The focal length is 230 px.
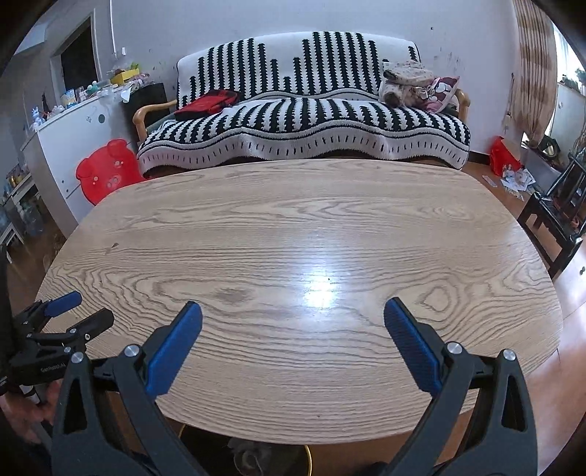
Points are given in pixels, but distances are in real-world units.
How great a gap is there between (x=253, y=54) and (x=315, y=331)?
1481mm

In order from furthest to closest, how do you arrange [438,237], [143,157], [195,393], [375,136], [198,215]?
1. [143,157]
2. [375,136]
3. [198,215]
4. [438,237]
5. [195,393]

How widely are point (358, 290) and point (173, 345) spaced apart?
0.732 feet

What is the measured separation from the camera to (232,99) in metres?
1.030

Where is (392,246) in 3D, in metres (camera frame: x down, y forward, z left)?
(0.010, 0.304, -0.142)

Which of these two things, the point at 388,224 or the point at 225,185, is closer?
the point at 388,224

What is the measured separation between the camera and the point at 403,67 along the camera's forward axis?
804 mm

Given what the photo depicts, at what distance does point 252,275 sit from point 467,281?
0.302 metres

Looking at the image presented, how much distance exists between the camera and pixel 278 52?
39.36 inches

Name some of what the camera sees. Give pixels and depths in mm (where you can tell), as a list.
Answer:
- dark chair (557, 216)
- table (293, 227): 349 mm
- red pig-shaped stool (106, 172): 768 mm
- white cabinet (70, 147)
- black-and-white striped cover (304, 121): 801 mm
- gold-rimmed black trash bin (253, 456)

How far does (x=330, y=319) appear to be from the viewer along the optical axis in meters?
0.237

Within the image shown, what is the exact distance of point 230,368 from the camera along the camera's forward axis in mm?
201

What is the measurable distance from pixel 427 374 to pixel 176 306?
287mm

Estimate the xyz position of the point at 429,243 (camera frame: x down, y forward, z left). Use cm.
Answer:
(0.5, 30.0, -20.8)

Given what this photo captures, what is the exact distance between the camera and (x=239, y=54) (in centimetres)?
100.4

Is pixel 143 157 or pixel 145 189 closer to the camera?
pixel 145 189

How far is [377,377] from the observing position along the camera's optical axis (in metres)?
0.182

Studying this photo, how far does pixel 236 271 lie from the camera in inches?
11.68
